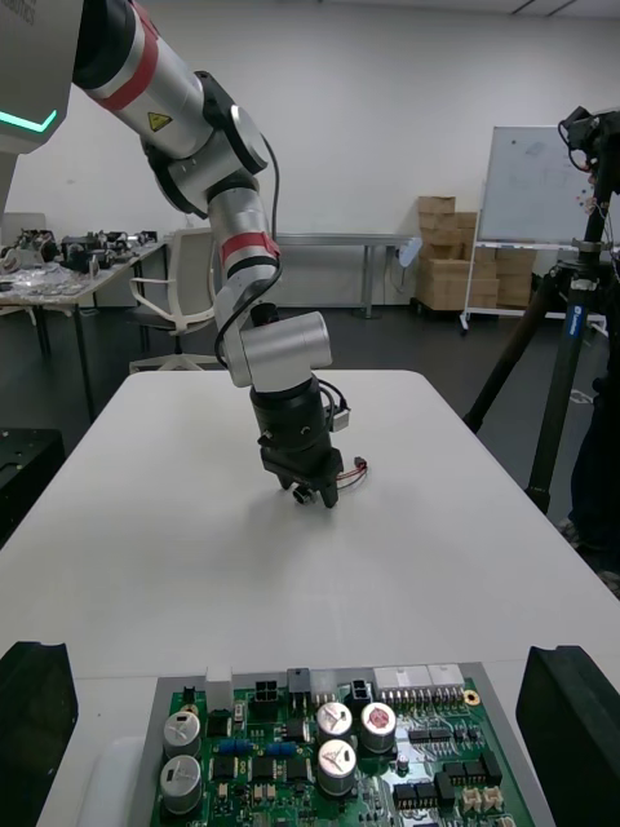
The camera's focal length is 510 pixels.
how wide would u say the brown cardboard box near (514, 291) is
It measures about 31.2 centimetres.

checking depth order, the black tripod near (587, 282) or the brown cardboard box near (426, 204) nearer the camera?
Should be the black tripod.

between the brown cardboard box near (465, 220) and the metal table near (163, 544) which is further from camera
The brown cardboard box lies farther out.

